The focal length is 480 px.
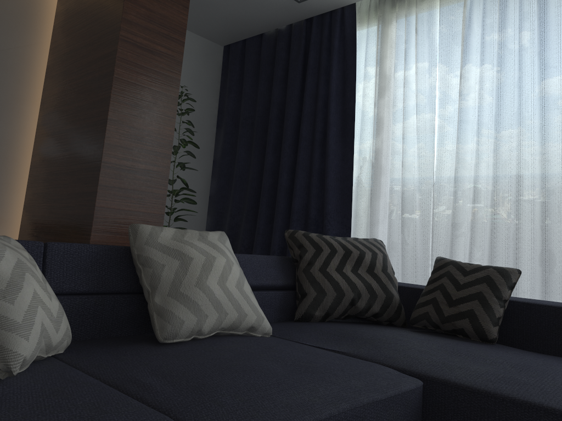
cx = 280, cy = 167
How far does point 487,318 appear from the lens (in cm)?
202

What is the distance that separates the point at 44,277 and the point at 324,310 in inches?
48.1

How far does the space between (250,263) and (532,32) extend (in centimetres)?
222

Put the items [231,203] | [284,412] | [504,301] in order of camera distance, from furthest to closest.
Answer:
[231,203]
[504,301]
[284,412]

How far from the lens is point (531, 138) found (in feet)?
9.37

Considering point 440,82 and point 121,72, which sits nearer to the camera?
point 121,72

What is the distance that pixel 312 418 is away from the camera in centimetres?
106

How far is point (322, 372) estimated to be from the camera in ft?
4.49

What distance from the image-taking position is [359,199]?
3534mm

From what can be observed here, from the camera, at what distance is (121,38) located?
112 inches

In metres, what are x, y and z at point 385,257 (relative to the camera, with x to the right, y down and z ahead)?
(0.54, 0.47, 2.52)

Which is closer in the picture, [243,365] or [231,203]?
[243,365]

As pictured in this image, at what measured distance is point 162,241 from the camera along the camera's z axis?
1.73m

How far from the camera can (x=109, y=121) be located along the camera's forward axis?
277cm

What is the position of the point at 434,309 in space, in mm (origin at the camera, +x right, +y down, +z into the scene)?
(689, 637, 2169)

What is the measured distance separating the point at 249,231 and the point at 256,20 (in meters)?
1.82

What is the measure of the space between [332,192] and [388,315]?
1385mm

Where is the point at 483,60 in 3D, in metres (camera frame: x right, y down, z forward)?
(1.29, -0.68, 3.09)

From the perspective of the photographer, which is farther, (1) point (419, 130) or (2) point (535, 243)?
(1) point (419, 130)

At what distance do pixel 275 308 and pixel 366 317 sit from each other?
0.44 metres

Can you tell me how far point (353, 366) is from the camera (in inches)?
58.6

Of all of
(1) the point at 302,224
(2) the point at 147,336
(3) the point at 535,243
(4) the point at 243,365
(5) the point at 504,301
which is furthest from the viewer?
(1) the point at 302,224

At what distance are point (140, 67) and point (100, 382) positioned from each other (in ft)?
7.02
